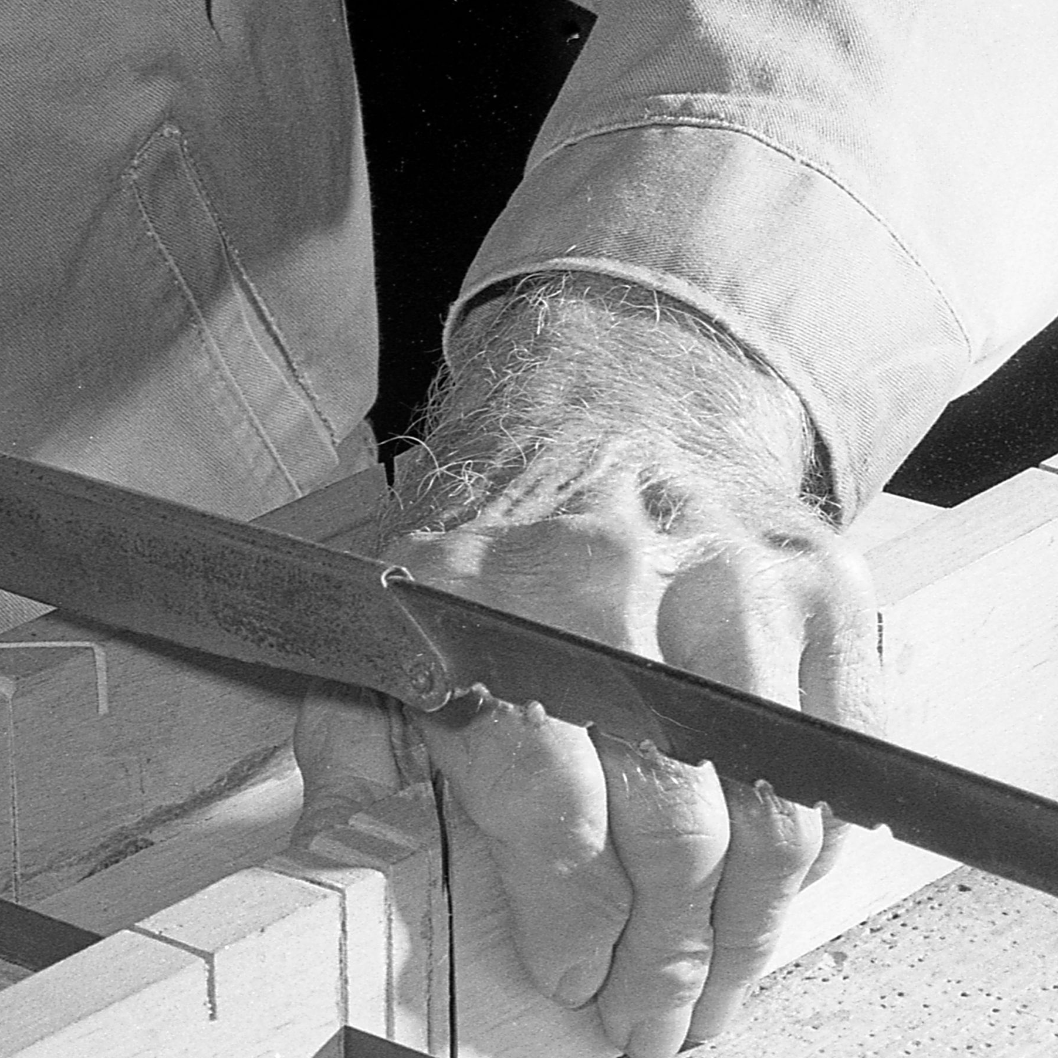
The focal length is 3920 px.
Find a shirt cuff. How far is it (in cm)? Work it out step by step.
Position in the image: (750, 276)
Edge pixels: (543, 159), (962, 389)
Apparent size = sqrt((962 - 543)**2 + (389 - 159)**2) = 478 px
True size ~ 12.0 cm
Depth = focal length * true size / apparent size = 3920 * 12.0 / 478 = 98.4 cm
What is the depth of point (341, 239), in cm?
127.7
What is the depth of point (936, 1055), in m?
0.915
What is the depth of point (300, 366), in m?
1.248
